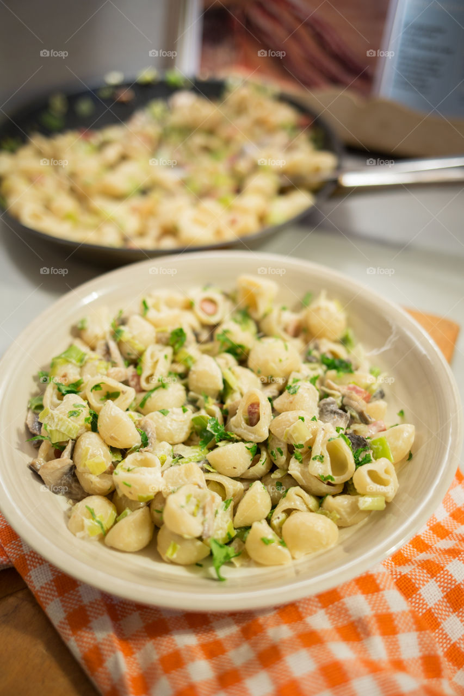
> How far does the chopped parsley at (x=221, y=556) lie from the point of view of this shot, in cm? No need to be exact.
35
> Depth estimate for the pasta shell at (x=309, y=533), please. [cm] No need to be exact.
35
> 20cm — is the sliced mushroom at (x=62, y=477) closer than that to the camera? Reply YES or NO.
NO
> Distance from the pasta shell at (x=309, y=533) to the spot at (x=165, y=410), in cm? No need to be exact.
11
